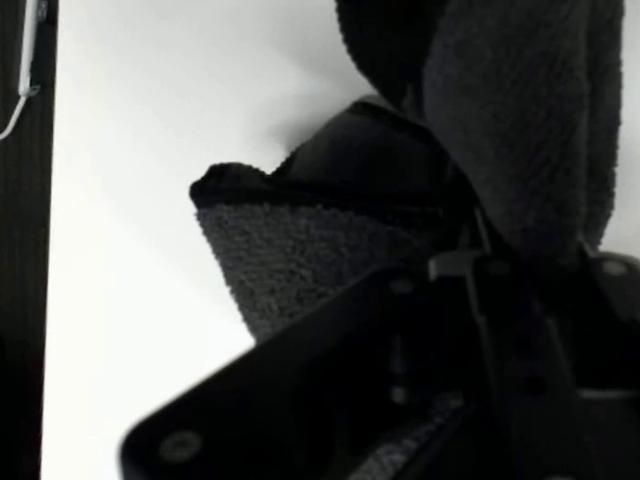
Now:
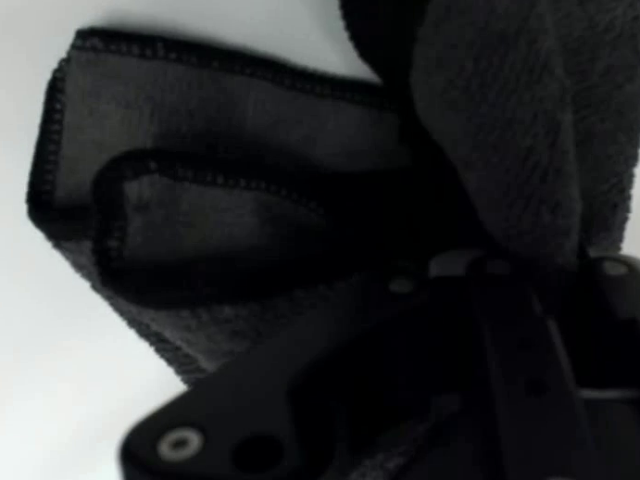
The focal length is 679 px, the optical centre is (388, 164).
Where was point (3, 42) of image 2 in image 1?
[194, 55]
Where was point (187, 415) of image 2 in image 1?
on the gripper
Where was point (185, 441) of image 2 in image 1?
on the gripper
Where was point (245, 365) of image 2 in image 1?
on the gripper
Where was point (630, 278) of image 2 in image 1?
on the gripper
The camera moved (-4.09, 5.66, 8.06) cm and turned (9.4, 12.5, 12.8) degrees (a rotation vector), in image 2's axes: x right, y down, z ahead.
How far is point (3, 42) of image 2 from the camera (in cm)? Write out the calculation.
Match in image 1: (194, 55)
Lens distortion: small
Corrected for the turn = (194, 55) rotated by (-9.4, -12.5, -12.8) degrees = (14, 229)
Disparity in y = 229 - 42 = 187 px
Pixels from centre = 229 - 164 = 65 px
Depth = (focal length * move down - pixels from centre * move ahead) / disparity = (679 * 5.66 - 65 * 8.06) / 187 = (3843.14 - 523.9) / 187 = 3319.24 / 187 = 17.7 cm
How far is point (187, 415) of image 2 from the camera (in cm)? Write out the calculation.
Match in image 1: it moves with the camera, so can't triangulate
Depth by eye ≈ 8.9 cm
